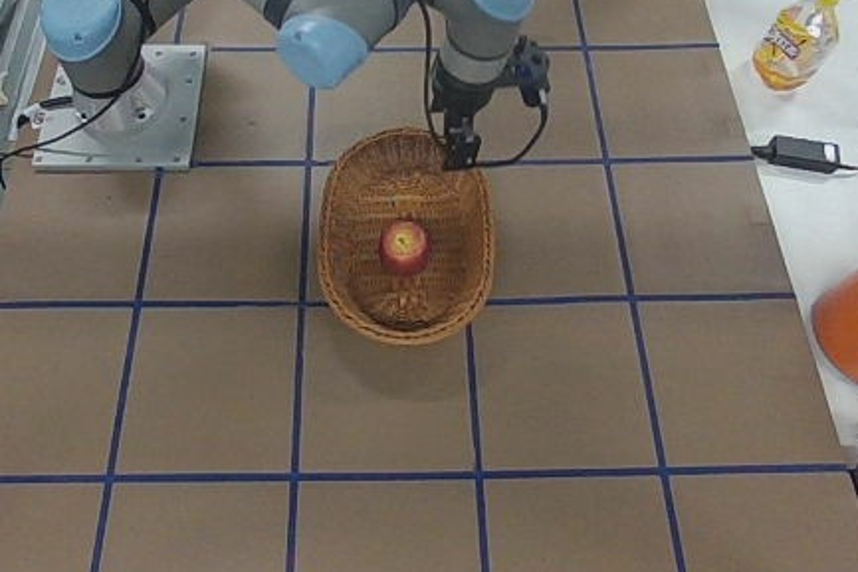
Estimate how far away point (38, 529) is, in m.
0.92
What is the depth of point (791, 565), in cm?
88.9
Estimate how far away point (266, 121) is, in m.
1.22
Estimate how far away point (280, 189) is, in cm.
115.8
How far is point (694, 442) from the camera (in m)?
0.96
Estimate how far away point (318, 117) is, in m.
1.23
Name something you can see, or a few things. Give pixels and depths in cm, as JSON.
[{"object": "orange juice bottle", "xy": [801, 36], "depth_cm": 125.0}, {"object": "black power adapter", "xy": [789, 151], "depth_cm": 125.5}]
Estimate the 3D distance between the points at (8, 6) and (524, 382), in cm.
204.4
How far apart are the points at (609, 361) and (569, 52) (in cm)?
56.1
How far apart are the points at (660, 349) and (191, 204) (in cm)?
73.0
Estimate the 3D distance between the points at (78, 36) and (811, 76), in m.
1.25
